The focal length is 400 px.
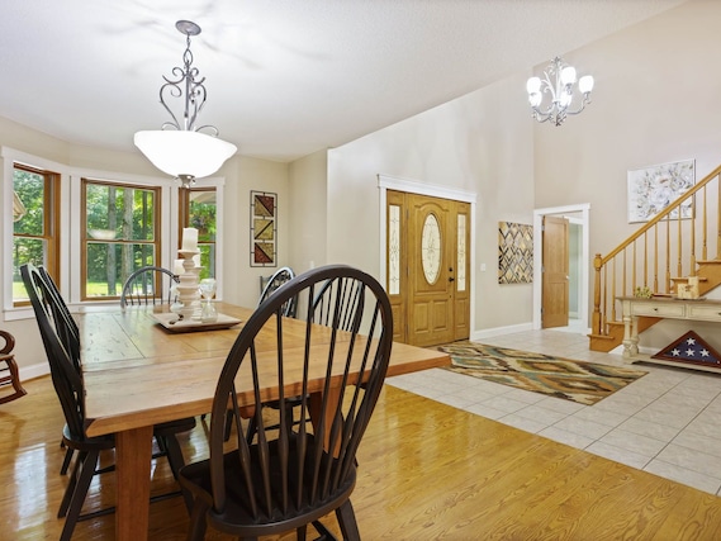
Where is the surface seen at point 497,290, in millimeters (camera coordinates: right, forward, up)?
(2120, 6194, -312)

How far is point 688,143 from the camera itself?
17.0 feet

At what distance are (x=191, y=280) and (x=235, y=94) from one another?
1.55 m

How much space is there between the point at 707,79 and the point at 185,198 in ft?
21.5

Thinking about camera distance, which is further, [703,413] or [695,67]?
[695,67]

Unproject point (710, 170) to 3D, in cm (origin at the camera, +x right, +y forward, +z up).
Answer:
(437, 498, 125)

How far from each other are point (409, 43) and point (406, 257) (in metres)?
3.04

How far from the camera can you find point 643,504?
1756mm

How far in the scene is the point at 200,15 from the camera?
1.95 metres

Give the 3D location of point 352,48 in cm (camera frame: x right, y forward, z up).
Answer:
(-4, 224, 124)

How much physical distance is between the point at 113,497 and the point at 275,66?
2.43 metres

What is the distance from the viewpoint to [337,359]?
53.1 inches

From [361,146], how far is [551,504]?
148 inches

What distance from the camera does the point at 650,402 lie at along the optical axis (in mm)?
3142

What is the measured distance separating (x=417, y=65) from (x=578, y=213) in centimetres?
559

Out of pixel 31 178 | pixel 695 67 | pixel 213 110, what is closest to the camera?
pixel 213 110

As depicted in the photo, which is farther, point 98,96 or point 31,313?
point 31,313

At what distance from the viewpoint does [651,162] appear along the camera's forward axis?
5491 mm

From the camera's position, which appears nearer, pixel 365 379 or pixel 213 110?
pixel 365 379

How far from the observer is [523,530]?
1.60 metres

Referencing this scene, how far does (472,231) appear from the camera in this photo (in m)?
5.83

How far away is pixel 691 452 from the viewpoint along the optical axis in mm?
2247

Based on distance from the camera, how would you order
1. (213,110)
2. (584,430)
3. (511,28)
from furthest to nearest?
(213,110) → (584,430) → (511,28)
